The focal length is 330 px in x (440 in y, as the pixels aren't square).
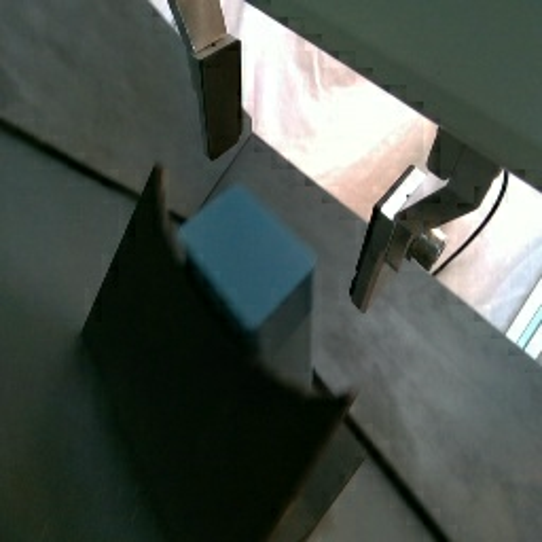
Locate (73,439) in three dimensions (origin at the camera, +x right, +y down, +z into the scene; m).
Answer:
(-0.071, 0.046, 0.122)

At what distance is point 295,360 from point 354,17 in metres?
0.103

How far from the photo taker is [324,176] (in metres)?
0.638

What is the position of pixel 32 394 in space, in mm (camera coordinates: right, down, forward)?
(-88, 35, 124)

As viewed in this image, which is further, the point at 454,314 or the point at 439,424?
the point at 454,314

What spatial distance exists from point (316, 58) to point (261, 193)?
1.185ft

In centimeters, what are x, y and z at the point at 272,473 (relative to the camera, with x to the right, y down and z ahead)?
(0.2, 4.7, 10.3)

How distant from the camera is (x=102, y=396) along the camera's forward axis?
146mm

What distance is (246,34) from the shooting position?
0.819 meters

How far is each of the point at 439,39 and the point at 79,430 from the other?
0.146m

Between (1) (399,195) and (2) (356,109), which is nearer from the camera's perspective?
(1) (399,195)

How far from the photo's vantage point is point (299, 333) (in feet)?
0.450

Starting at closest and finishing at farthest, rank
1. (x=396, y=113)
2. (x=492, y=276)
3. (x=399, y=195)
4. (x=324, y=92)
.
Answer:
(x=399, y=195) → (x=492, y=276) → (x=396, y=113) → (x=324, y=92)

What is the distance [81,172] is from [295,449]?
33.4 cm

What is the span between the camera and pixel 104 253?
9.72 inches

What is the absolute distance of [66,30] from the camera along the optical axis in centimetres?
33.2

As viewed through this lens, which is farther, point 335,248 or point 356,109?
point 356,109

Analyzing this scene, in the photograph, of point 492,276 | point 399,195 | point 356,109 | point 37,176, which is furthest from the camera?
point 356,109

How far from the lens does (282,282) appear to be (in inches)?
4.62

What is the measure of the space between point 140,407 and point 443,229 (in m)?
0.515

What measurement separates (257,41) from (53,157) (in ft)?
2.041

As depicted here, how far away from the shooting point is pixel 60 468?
0.367ft

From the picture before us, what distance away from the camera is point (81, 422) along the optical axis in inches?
5.11
